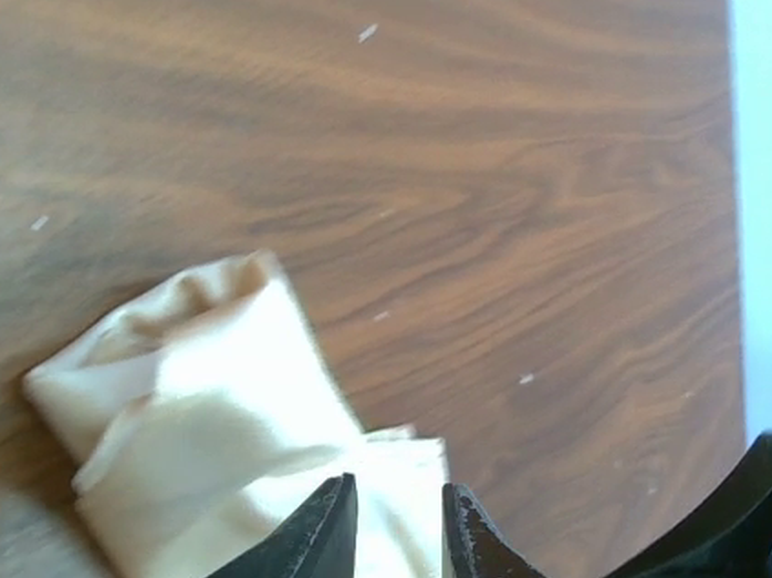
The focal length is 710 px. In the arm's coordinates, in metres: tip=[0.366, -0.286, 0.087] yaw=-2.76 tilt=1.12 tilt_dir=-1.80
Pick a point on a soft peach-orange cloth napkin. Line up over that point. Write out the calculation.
Soft peach-orange cloth napkin: pixel (199, 414)
Going straight down, the gripper lands at: (256, 474)
Error right in the image: about -0.016 m
Error up in the image: about 0.016 m
Image right, in the arm's axes = (cos(yaw), sin(yaw)) = (cos(-2.76), sin(-2.76)) = (-0.928, -0.372)
Image up, in the arm's axes = (-sin(yaw), cos(yaw)) = (0.372, -0.928)
Move = error right * image right + error up * image up = -0.016 * (-0.928, -0.372) + 0.016 * (0.372, -0.928) = (0.021, -0.009) m
Goal = tip + move = (0.366, -0.286) + (0.021, -0.009) = (0.387, -0.295) m
Distance to move = sqrt(0.021^2 + (-0.009)^2) = 0.023 m
Lined up already (within 0.02 m)? 0.023 >= 0.02, so no
